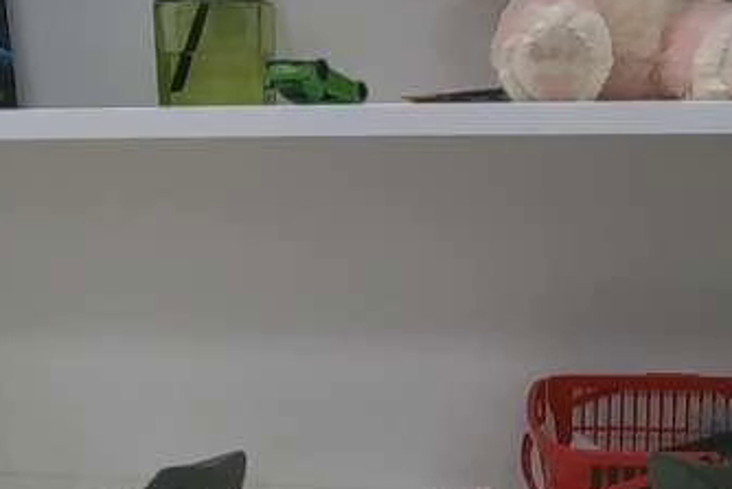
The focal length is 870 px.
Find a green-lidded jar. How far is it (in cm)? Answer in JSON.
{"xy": [233, 27], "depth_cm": 69.3}
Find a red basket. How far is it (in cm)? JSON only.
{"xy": [599, 428], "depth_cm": 74.6}
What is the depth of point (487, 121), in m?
0.490
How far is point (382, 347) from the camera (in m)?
0.769
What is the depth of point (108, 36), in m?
0.744
